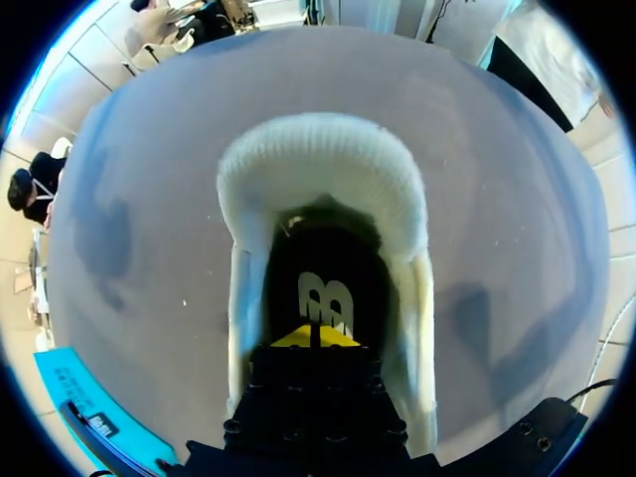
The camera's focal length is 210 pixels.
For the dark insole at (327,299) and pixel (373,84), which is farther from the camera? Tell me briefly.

My answer is pixel (373,84).

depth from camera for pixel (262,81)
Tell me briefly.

Pixel (262,81) sits about 6.9 inches away.

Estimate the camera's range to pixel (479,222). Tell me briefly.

That's 5.6 inches.

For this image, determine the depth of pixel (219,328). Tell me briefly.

It's about 5.8 inches away.

